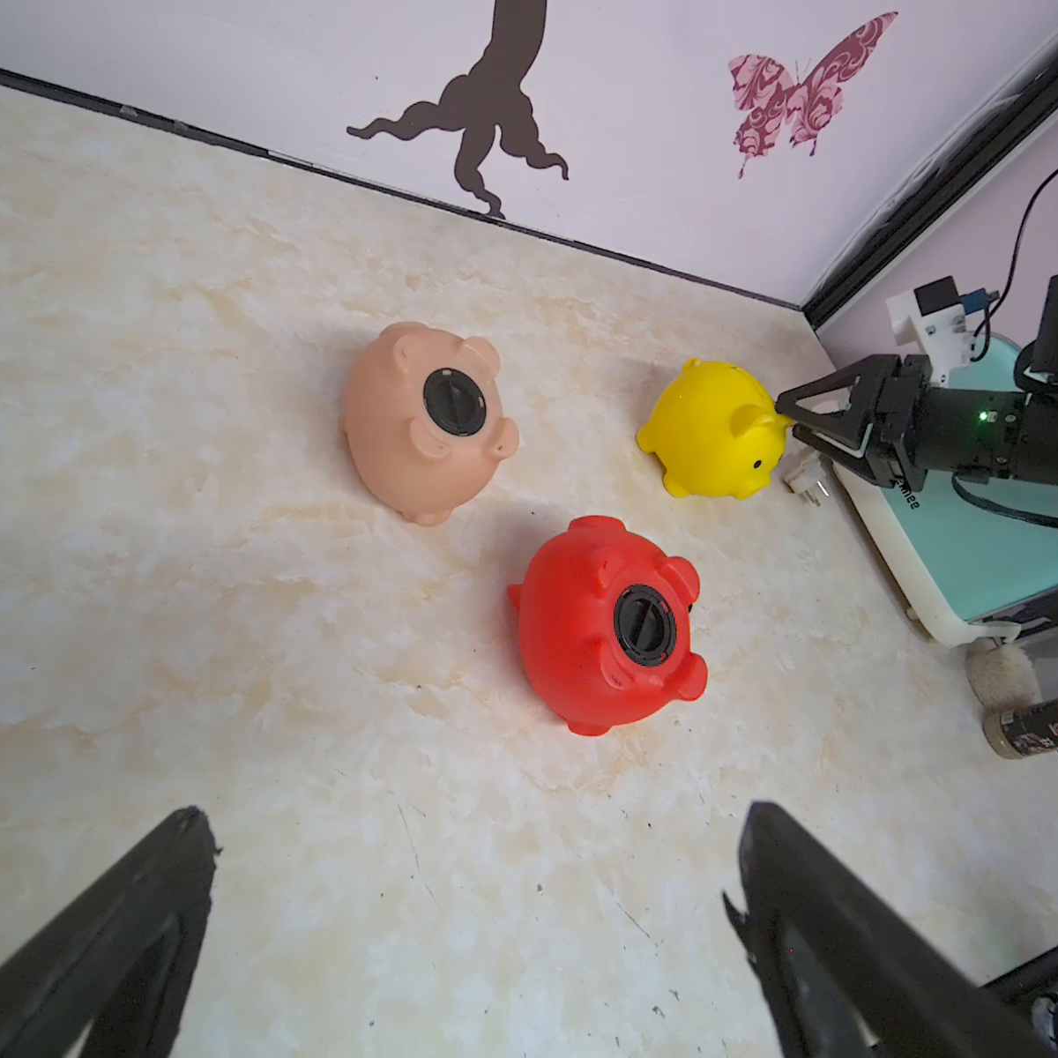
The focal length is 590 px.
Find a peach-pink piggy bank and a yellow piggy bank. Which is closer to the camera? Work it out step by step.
Peach-pink piggy bank: at (431, 435), depth ≈ 34.5 cm
Yellow piggy bank: at (713, 435), depth ≈ 49.2 cm
Compare the depths: 34.5 < 49.2
Closer to the camera: peach-pink piggy bank
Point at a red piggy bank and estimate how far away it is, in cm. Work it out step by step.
Location: (601, 600)
Opposite edges: (520, 640), (690, 606)
Size in the image = √((690 - 520)² + (640 - 606)²) = 173 px
Actual size ≈ 10.2 cm
Depth = focal length · actual size / size in the image = 590 · 10.2 / 173 = 34.8 cm
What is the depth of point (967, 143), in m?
0.76
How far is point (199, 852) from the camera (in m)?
0.09
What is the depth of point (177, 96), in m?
0.54
